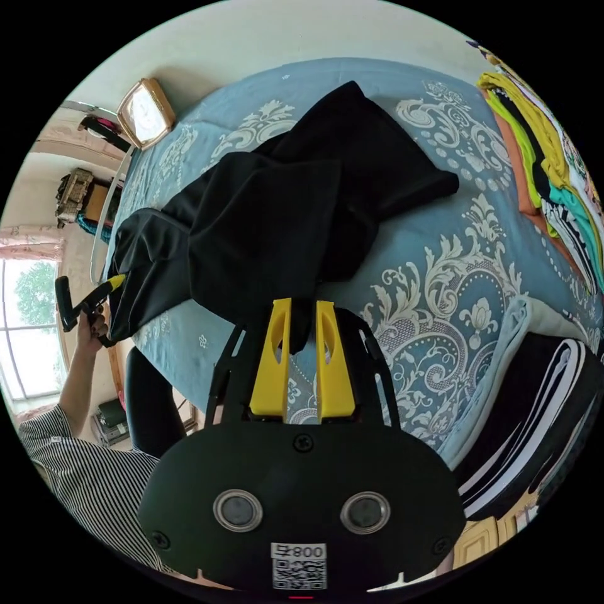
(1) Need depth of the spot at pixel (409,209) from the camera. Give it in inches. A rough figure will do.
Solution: 8 in.
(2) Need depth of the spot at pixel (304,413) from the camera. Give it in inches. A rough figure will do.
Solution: 10 in.
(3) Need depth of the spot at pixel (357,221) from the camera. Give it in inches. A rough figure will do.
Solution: 8 in.
